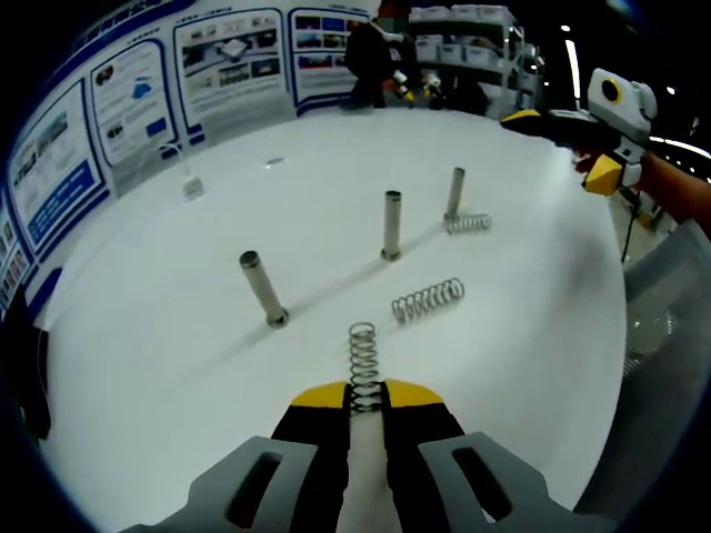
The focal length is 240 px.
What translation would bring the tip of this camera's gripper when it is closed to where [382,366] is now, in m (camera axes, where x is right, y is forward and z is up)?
(0.010, 0.016, 0.002)

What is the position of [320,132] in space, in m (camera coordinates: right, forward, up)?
(-0.112, 0.583, 0.397)

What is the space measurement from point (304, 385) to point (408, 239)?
6.07 inches

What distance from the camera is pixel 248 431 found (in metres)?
0.101

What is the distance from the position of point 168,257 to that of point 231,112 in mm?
869

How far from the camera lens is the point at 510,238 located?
21.5 centimetres

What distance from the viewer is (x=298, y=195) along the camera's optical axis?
0.944 ft

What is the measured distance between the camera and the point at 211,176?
1.325 ft

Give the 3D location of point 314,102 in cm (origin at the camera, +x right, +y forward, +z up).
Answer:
(-43.0, 181.8, 162.8)

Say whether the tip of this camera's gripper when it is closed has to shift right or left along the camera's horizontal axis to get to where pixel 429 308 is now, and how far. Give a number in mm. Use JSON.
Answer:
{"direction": "right", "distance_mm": 45}

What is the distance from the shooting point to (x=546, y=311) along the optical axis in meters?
0.148

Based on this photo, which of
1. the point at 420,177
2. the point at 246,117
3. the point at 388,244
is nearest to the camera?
the point at 388,244

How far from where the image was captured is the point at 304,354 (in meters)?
0.139

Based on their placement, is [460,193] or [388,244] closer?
[388,244]

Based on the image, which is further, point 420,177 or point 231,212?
point 420,177

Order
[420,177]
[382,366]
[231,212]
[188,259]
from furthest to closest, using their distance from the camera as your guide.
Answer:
[420,177]
[231,212]
[188,259]
[382,366]

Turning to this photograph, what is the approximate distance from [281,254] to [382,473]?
18.7cm

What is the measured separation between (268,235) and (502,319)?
0.226m

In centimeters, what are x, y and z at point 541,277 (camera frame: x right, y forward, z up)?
(17.2, 17.4, -0.5)

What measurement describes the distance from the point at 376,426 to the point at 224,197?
358 mm

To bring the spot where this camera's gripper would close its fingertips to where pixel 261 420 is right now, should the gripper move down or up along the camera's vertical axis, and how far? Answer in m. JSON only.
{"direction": "down", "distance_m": 0.026}

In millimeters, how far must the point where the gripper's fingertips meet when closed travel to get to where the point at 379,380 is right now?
13

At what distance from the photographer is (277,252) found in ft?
0.685

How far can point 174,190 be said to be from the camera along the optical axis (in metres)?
0.387

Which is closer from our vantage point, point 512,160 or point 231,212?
point 231,212

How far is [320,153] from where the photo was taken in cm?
42.1

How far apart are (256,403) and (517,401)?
0.158 metres
